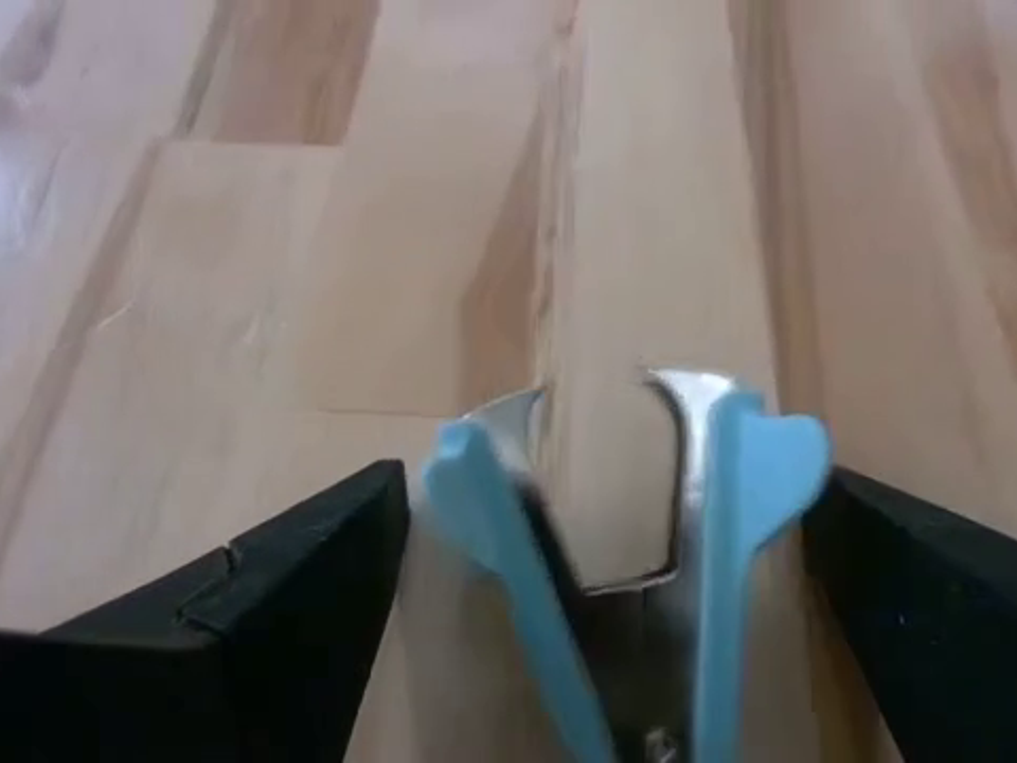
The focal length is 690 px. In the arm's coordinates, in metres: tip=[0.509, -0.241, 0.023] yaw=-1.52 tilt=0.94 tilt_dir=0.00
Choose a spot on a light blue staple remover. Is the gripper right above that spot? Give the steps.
Light blue staple remover: pixel (632, 643)
Spot straight below the gripper: (608, 507)
Gap right in the picture ~ 0.001 m
Gap up in the picture ~ -0.023 m
Picture right, in the arm's axes = (cos(yaw), sin(yaw)) = (cos(-1.52), sin(-1.52)) = (0.051, -0.999)
Picture up, in the arm's axes = (-sin(yaw), cos(yaw)) = (0.999, 0.051)
Move = gap right * picture right + gap up * picture up = 0.001 * (0.051, -0.999) + (-0.023) * (0.999, 0.051) = (-0.023, -0.002) m
New position = tip + move = (0.509, -0.241) + (-0.023, -0.002) = (0.486, -0.243) m
Distance to move = sqrt((-0.023)**2 + (-0.002)**2) = 0.023 m
Lined up (within 0.02 m)? 0.023 >= 0.02, so no
